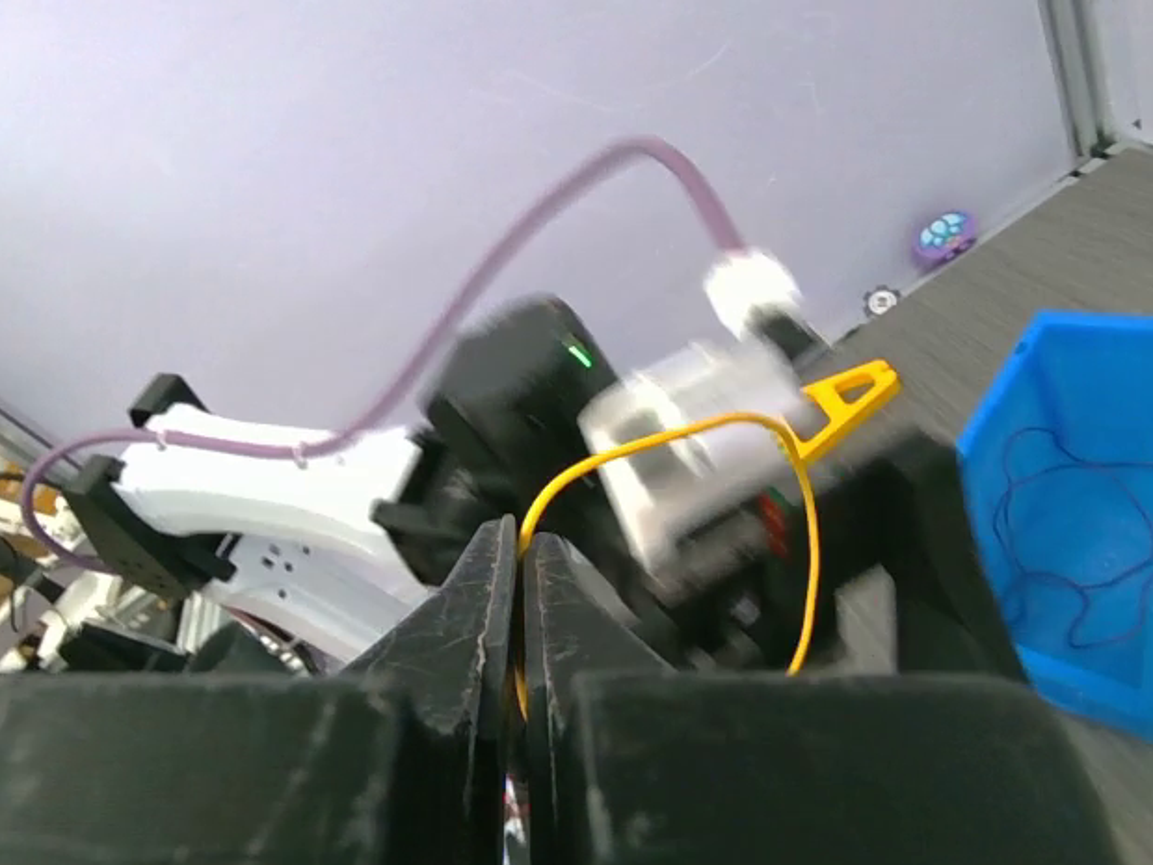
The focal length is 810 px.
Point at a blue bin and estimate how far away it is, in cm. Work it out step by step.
Position in the image: (1139, 467)
Edge pixels: (1104, 721), (1147, 318)
Size in pixels = sqrt((1147 - 1104)^2 + (721 - 318)^2) = 405 px
True size: about 25.4 cm
Depth = focal length * true size / size in pixels = 810 * 25.4 / 405 = 50.8 cm
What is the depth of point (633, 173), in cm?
75.0
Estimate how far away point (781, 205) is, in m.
0.802
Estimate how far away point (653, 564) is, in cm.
23.8
